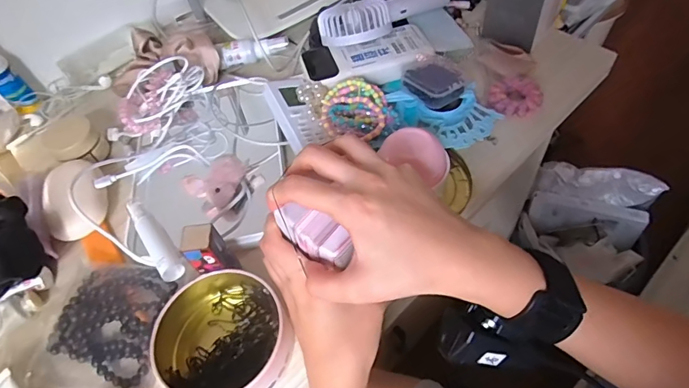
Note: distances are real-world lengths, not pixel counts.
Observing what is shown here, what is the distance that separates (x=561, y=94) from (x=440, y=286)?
12.41 inches

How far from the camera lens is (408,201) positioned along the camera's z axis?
27.7 cm

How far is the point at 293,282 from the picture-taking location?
0.316 m

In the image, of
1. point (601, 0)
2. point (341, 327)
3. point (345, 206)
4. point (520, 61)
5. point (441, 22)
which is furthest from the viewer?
point (601, 0)

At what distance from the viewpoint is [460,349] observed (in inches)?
11.63

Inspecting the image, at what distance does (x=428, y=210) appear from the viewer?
0.910ft

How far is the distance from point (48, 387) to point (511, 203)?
61.8cm

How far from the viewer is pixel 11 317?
36.4 cm

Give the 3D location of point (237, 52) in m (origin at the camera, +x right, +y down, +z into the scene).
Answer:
(-0.127, -0.168, 0.524)

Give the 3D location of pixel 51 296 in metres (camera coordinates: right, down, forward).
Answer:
(-0.259, 0.091, 0.390)

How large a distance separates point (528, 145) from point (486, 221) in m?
0.373

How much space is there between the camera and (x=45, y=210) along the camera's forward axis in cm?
40.7

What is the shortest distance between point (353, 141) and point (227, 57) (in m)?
0.287

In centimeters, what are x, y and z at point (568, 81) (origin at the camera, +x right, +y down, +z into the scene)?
(24.1, -12.1, 47.3)

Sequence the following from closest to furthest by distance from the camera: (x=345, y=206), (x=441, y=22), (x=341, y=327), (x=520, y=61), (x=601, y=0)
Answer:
(x=345, y=206), (x=341, y=327), (x=520, y=61), (x=441, y=22), (x=601, y=0)

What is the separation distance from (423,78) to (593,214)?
60.7 centimetres

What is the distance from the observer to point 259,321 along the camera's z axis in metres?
0.354

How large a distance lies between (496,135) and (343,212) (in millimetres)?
245

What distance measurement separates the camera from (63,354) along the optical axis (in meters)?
0.348

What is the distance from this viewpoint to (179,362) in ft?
1.124

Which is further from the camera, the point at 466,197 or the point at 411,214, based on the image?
the point at 466,197

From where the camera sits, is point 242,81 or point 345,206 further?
point 242,81

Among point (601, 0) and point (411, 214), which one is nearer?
point (411, 214)
